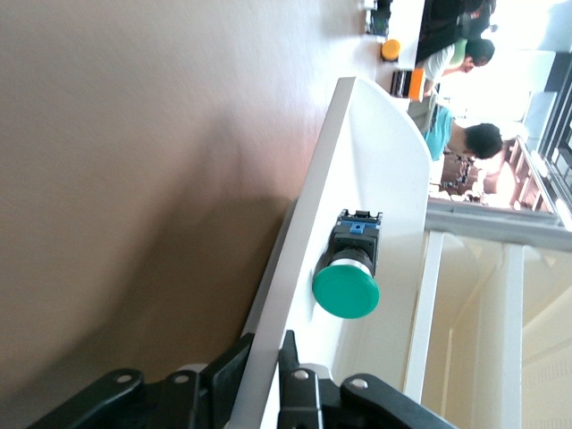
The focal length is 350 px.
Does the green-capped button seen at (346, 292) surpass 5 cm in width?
no
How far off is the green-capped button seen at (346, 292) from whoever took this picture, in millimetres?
195 mm or so.
